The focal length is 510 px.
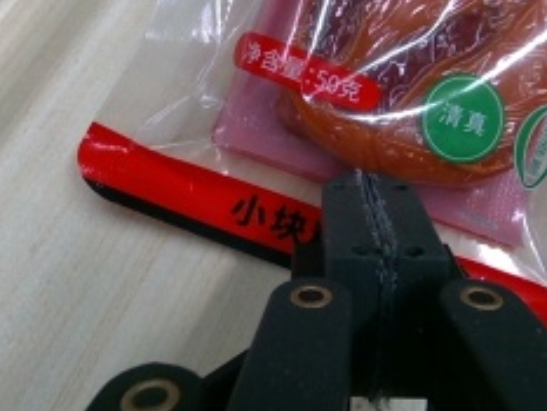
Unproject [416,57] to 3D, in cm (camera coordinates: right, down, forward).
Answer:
(3.0, -3.1, 10.3)

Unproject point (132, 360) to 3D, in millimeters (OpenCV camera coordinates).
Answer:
(-27, 30, 103)

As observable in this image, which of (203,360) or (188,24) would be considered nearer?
(203,360)

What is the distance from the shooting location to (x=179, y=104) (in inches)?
4.74

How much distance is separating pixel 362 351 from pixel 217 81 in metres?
0.07

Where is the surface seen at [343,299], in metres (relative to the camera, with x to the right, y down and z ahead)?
(0.009, 0.012, 0.066)

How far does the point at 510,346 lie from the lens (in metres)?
0.06

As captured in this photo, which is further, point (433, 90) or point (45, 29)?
point (45, 29)

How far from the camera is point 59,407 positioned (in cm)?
9.9

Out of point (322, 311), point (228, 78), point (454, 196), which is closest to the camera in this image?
point (322, 311)

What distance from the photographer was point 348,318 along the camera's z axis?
2.47 inches

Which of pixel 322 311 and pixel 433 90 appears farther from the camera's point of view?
pixel 433 90

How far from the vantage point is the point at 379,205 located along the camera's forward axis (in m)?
0.09

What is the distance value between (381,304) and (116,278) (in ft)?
0.19

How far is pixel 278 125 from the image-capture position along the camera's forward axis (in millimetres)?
109

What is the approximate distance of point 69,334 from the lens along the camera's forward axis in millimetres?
103

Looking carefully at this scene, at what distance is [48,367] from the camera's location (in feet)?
0.33

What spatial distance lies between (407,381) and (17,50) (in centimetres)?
11.1

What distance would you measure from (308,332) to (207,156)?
6.2cm

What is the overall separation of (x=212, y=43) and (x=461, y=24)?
0.195ft

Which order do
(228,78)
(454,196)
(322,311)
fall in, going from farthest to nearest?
(228,78) > (454,196) > (322,311)

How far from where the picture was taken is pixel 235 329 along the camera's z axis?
10.6 cm

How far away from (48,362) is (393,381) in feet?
0.22
